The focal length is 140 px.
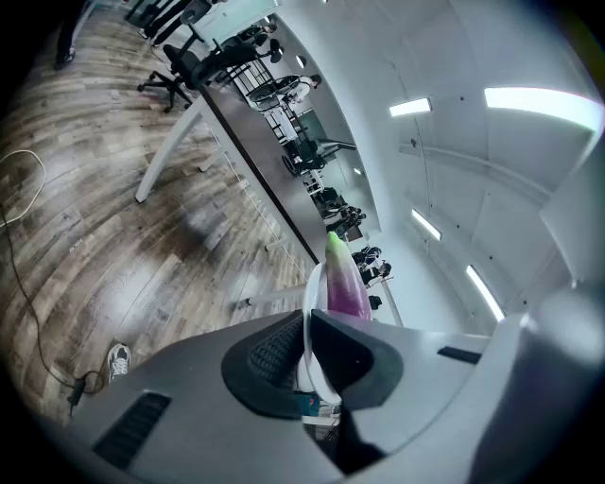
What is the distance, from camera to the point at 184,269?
0.758m

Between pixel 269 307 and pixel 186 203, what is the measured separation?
1.224 meters

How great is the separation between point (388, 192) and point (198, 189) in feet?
17.170

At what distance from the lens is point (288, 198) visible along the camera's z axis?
2.304 feet

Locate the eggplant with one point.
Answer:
[346, 283]

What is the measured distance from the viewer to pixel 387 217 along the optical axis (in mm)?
4981

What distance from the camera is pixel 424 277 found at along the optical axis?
3507 mm

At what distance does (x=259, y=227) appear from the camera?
1.750m

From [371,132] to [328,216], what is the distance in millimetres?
2994

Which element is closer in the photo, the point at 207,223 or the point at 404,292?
the point at 207,223

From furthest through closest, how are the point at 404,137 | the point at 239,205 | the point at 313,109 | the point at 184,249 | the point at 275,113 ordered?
the point at 313,109, the point at 404,137, the point at 275,113, the point at 239,205, the point at 184,249

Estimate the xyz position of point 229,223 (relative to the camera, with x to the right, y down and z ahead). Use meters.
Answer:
(-0.735, -0.179, 1.291)

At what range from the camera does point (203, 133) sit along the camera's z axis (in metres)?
1.219

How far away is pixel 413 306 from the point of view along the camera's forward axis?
3.224 m

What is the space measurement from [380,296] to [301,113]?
663.8cm

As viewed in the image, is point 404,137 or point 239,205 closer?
point 239,205

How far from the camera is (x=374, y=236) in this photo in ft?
17.375

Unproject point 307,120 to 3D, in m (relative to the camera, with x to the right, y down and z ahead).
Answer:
(0.098, -4.405, 4.271)
